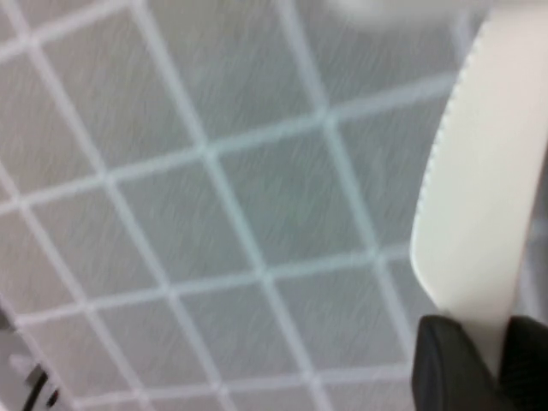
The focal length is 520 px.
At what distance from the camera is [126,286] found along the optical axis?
0.758 ft

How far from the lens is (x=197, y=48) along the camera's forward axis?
171 mm

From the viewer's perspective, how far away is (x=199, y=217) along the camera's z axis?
0.666ft

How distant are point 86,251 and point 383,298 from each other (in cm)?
12.7

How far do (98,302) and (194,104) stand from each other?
0.367ft

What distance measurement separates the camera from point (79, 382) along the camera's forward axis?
0.892ft

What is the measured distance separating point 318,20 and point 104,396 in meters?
0.216

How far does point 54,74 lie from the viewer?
7.43 inches

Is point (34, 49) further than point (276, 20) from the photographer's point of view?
Yes

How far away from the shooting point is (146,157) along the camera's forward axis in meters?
0.196

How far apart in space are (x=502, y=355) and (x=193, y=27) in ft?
0.426

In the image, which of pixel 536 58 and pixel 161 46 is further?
pixel 161 46

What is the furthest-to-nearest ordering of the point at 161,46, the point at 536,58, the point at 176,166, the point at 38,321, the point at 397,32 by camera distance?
1. the point at 38,321
2. the point at 176,166
3. the point at 161,46
4. the point at 397,32
5. the point at 536,58

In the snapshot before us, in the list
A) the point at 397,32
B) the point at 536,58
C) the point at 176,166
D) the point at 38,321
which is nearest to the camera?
the point at 536,58

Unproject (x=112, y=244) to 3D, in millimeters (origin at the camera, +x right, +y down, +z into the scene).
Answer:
(-68, 12, 221)

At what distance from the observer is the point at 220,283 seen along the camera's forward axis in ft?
0.711

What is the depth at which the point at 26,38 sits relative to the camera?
0.185 meters

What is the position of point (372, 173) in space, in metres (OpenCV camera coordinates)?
(0.034, -0.015, 0.177)

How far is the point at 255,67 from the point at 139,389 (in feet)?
0.574

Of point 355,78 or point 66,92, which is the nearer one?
point 355,78

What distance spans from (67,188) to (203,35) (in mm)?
89

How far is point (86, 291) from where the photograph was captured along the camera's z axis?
0.783ft

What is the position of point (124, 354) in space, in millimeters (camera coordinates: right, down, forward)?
(-71, 66, 253)
